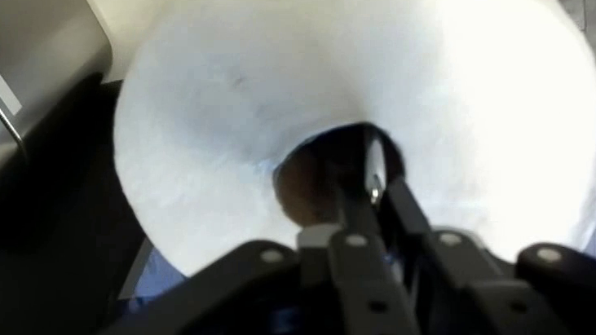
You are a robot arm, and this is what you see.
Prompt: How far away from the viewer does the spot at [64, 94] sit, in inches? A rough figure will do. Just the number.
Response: 18

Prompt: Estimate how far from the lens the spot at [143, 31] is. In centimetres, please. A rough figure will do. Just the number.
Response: 52

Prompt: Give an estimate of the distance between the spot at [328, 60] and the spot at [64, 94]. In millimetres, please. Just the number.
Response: 359

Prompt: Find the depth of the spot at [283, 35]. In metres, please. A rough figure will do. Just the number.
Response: 0.15

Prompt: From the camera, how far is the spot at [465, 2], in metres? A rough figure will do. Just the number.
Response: 0.14

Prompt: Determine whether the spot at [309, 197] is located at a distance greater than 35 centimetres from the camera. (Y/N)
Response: N

